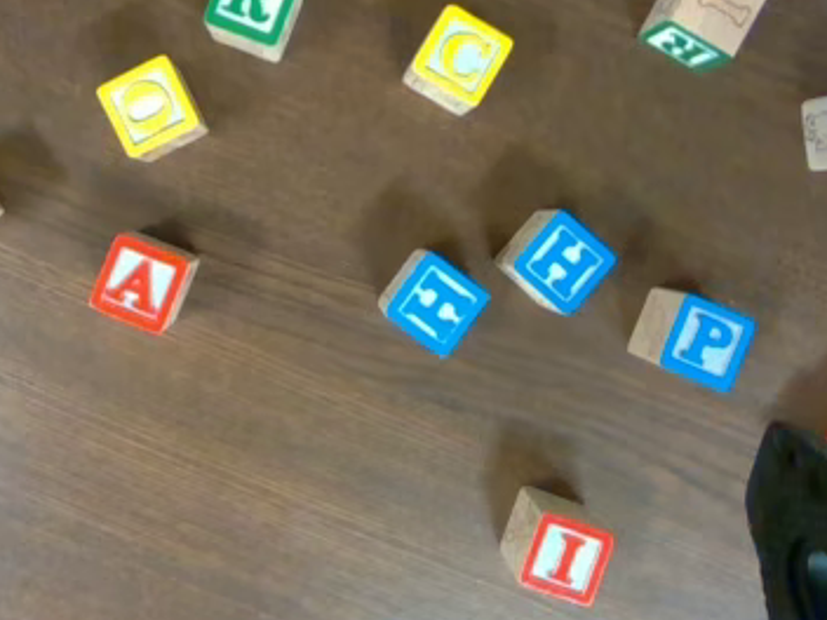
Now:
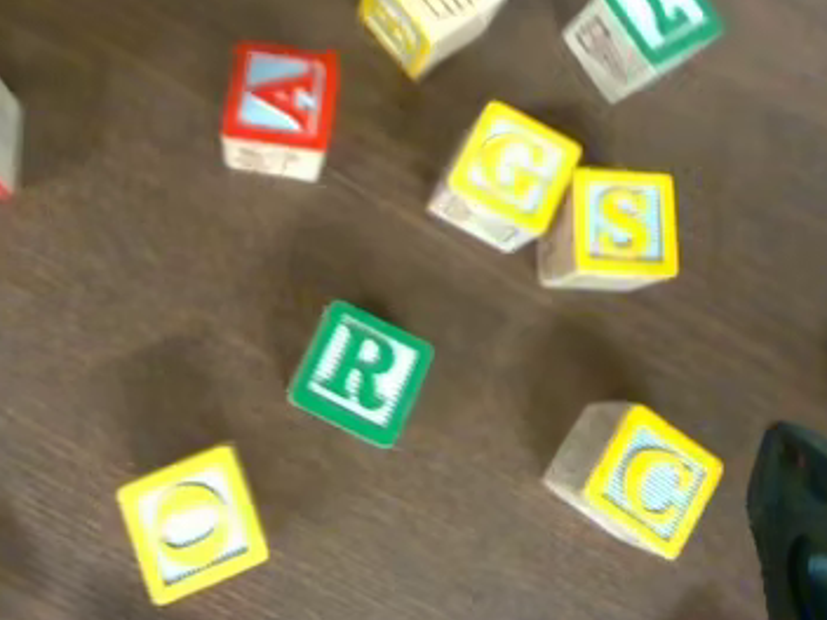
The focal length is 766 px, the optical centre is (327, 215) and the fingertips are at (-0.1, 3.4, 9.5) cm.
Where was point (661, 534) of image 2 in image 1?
[468, 90]
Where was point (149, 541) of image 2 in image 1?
[122, 119]
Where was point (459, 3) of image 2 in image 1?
out of view
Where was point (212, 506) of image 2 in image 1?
[159, 94]
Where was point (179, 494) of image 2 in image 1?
[137, 88]
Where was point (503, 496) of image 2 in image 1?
[376, 95]
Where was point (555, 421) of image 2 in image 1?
[411, 39]
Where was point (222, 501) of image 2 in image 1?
[165, 91]
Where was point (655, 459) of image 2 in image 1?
[464, 41]
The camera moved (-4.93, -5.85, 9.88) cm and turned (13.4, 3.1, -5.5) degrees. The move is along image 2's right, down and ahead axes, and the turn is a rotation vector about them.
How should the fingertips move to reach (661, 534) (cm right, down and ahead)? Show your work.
Same point in image 1: (468, 90)
Lens distortion: small
Corrected for the turn = (468, 90) rotated by (-13.4, -3.1, 5.5) degrees = (427, 282)
Parallax in y = 282 - 534 = -252 px
Pixels from centre = 282 - 215 = 67 px
Depth = (focal length * move down - pixels from centre * move ahead) / parallax = (766 * (-5.85) - 67 * 9.88) / (-252) = (-4481.1 - 661.96) / (-252) = -5143.06 / (-252) = 20.4 cm
Right of the camera = (x - centre x) * depth / focal length = (661 - 327) * 20.4 / 766 = 8.9 cm
Down from the camera = (y - centre y) * depth / focal length = (534 - 215) * 20.4 / 766 = 8.5 cm
Offset = (right, down, depth) - fingertips = (8.9, 8.5, 20.4) - (-0.1, 3.4, 9.5) = (9.0, 5.1, 10.9) cm
If I closed now, would that point be between the fingertips? no
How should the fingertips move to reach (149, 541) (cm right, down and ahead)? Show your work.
Same point in image 1: (122, 119)
Lens distortion: small
Corrected for the turn = (122, 119) rotated by (-13.4, -3.1, 5.5) degrees = (80, 277)
Parallax in y = 277 - 541 = -264 px
Pixels from centre = 277 - 215 = 62 px
Depth = (focal length * move down - pixels from centre * move ahead) / parallax = (766 * (-5.85) - 62 * 9.88) / (-264) = (-4481.1 - 612.56) / (-264) = -5093.66 / (-264) = 19.3 cm
Right of the camera = (x - centre x) * depth / focal length = (149 - 327) * 19.3 / 766 = -4.5 cm
Down from the camera = (y - centre y) * depth / focal length = (541 - 215) * 19.3 / 766 = 8.2 cm
Offset = (right, down, depth) - fingertips = (-4.5, 8.2, 19.3) - (-0.1, 3.4, 9.5) = (-4.4, 4.8, 9.8) cm
If I closed now, would that point be between the fingertips? no
